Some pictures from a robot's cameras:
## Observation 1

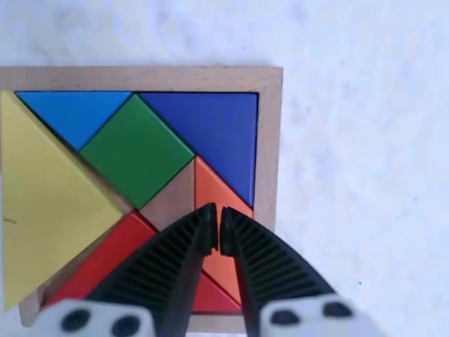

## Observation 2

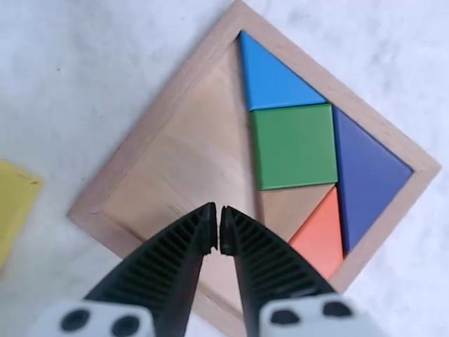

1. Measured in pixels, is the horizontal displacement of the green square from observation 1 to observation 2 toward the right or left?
right
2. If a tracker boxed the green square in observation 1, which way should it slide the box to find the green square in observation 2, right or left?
right
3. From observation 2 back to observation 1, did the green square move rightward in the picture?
no
